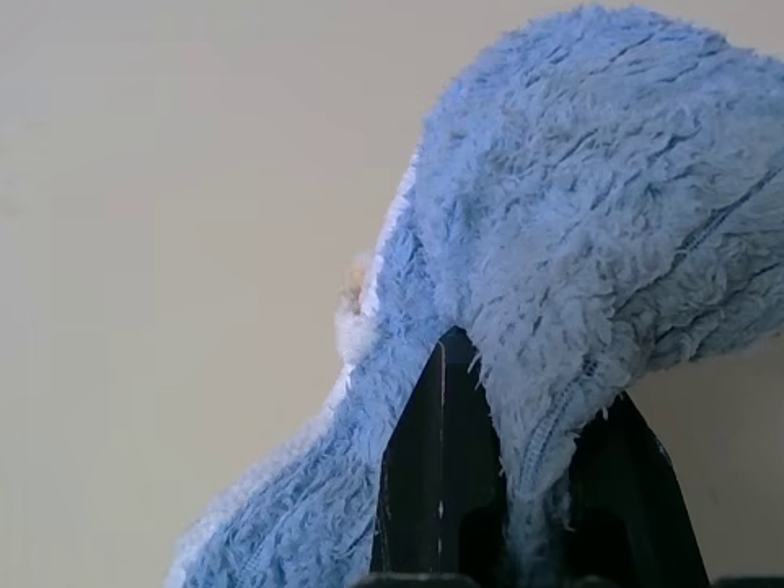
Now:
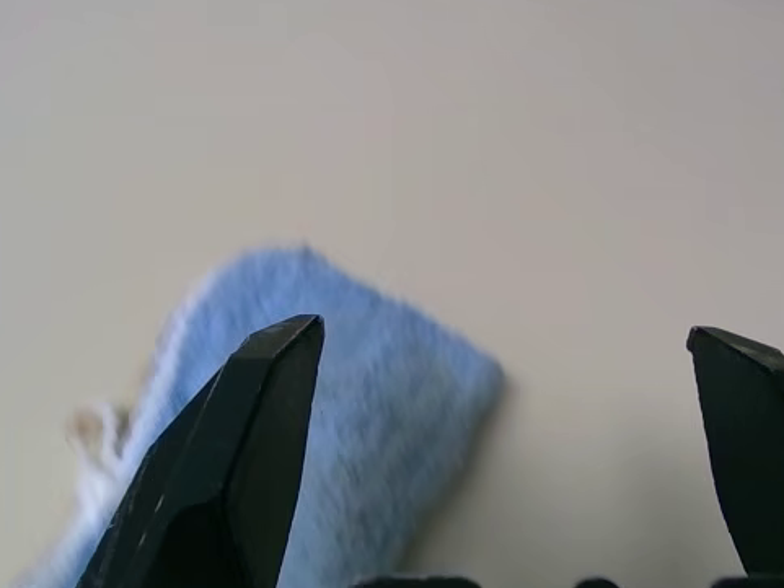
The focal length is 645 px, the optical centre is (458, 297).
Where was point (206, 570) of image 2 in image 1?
on the gripper
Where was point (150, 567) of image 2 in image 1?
on the gripper
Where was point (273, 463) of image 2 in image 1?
on the gripper
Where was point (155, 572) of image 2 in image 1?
on the gripper
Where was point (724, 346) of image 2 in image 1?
on the gripper
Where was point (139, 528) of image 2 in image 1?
on the gripper
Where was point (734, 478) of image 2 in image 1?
on the gripper
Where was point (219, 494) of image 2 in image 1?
on the gripper
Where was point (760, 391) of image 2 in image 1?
on the gripper
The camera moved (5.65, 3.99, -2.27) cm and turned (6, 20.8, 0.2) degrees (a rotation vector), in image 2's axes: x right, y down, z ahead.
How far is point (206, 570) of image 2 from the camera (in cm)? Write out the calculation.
In image 1: it moves with the camera, so can't triangulate
Depth by eye ~ 7.9 cm
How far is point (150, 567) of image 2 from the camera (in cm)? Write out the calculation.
In image 1: it moves with the camera, so can't triangulate
Depth by eye ~ 6.8 cm
